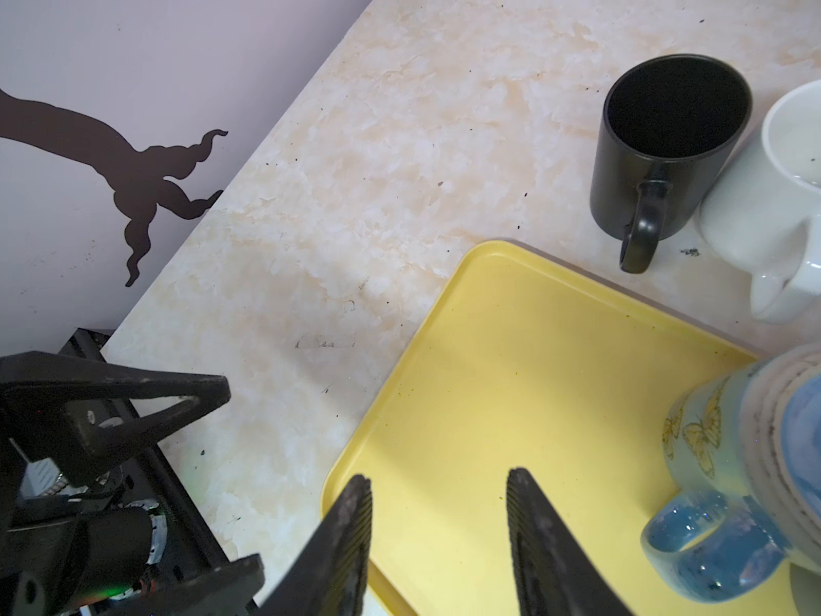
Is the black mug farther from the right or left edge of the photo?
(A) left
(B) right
(A) left
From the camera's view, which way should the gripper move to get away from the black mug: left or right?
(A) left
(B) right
(A) left
